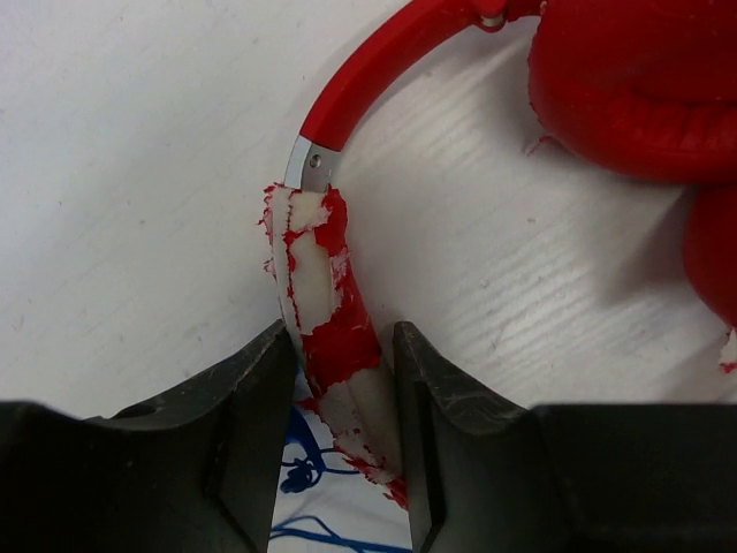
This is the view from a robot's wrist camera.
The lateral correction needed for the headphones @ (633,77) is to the right.
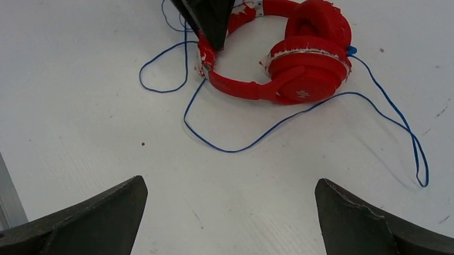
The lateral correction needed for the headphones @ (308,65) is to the right.
